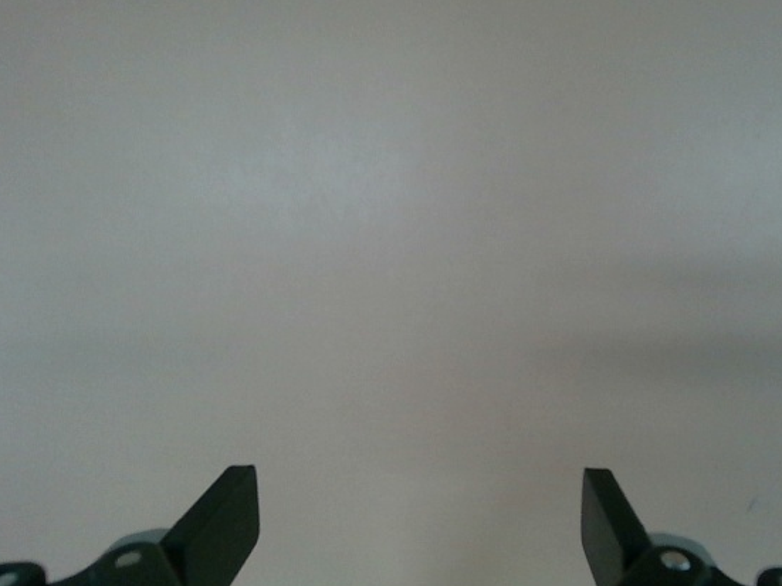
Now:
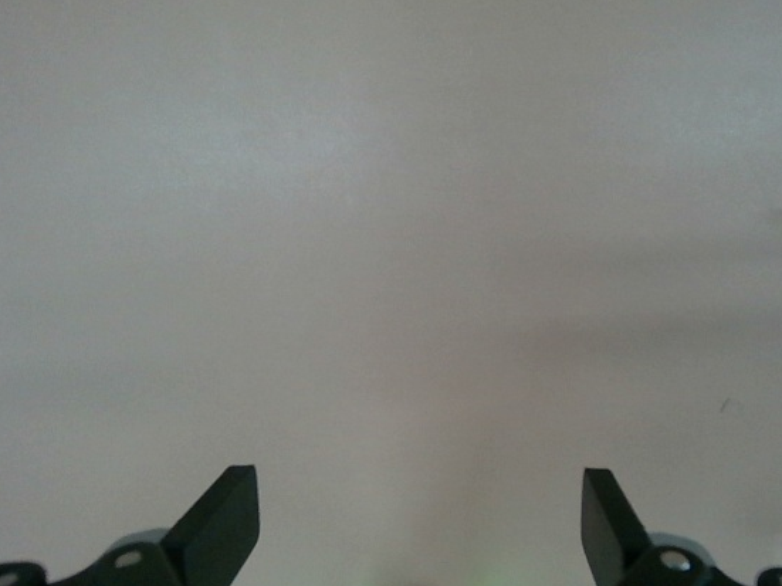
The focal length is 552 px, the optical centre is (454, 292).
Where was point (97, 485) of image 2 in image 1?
[133, 523]
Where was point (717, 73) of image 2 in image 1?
[761, 176]
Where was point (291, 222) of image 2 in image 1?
[335, 291]
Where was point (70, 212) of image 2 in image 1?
[133, 267]
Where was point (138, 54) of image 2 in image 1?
[208, 129]
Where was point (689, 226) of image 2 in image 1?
[724, 323]
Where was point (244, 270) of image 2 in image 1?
[287, 333]
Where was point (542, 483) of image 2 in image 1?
[560, 564]
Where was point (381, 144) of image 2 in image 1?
[425, 224]
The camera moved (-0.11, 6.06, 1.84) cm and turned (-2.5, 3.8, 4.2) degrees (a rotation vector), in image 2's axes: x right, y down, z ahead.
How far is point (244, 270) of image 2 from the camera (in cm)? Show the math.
Same point in image 1: (287, 333)
Lens distortion: small
With the camera's turn undone = (287, 333) rotated by (2.5, -3.8, -4.2) degrees = (249, 323)
Disparity in y = 323 − 270 = 53 px
Pixels from centre = 323 − 292 = 31 px
Depth = (focal length × move down − pixels from centre × move ahead) ÷ disparity = (552 × 6.06 − 31 × 1.84) ÷ 53 = (3345.12 − 57.04) ÷ 53 = 3288.08 ÷ 53 = 62.0 cm
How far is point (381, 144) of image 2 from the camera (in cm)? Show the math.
Same point in image 1: (425, 224)
Lens distortion: small
With the camera's turn undone = (425, 224) rotated by (2.5, -3.8, -4.2) degrees = (382, 203)
Disparity in y = 203 − 144 = 59 px
Pixels from centre = 203 − 292 = -89 px
Depth = (focal length × move down − pixels from centre × move ahead) ÷ disparity = (552 × 6.06 − (-89) × 1.84) ÷ 59 = (3345.12 − (-163.76)) ÷ 59 = 3508.88 ÷ 59 = 59.5 cm
